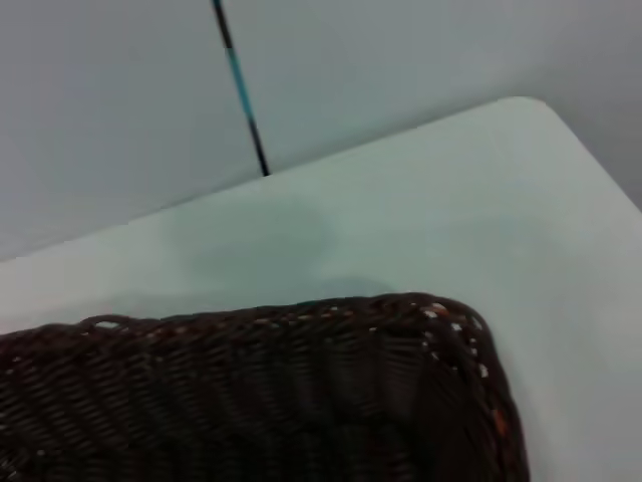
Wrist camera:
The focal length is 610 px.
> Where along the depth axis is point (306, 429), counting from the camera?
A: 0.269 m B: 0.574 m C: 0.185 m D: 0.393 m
D
